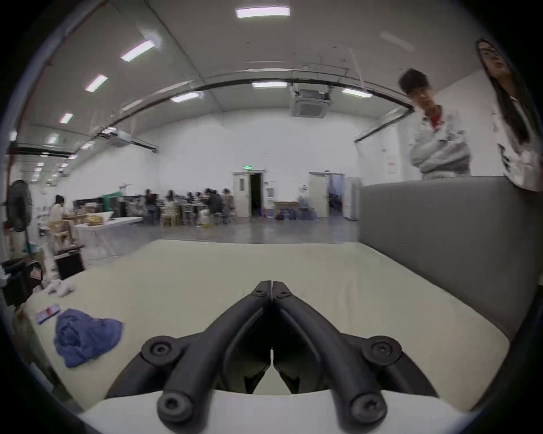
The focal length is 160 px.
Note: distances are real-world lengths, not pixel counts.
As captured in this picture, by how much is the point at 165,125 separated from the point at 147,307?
33.396 feet

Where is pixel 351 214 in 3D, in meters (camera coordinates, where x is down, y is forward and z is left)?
(-0.120, 6.364, -3.432)

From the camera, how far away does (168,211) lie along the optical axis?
15.710 ft

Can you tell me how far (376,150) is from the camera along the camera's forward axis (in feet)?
22.699

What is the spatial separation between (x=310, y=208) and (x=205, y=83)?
6606mm

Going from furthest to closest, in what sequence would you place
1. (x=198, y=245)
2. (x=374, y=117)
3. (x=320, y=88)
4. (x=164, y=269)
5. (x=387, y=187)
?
1. (x=374, y=117)
2. (x=320, y=88)
3. (x=198, y=245)
4. (x=387, y=187)
5. (x=164, y=269)

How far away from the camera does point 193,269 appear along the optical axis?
832mm

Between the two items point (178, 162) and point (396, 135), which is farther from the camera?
point (178, 162)

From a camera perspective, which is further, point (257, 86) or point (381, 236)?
point (257, 86)

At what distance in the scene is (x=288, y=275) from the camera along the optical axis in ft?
2.609

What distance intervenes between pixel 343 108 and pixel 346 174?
337.8 centimetres

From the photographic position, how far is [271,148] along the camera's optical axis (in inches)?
279.73

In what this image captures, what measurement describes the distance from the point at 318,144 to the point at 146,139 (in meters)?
9.728

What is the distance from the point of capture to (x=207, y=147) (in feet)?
23.302

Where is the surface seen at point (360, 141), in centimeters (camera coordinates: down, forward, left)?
(-368.6, 644.8, -431.8)

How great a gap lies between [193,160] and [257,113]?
155.71 inches

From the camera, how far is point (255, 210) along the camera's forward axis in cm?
777.9

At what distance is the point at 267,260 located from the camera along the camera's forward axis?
100.6 cm

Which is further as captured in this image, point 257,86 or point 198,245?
point 257,86

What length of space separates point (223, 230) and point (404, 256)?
4.323 metres

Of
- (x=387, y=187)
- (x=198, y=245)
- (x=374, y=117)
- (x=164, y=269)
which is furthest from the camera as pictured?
(x=374, y=117)

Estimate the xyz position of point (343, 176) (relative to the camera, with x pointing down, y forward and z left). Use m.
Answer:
(-2.014, 7.256, -3.532)

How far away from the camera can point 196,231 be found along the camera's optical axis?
168.20 inches
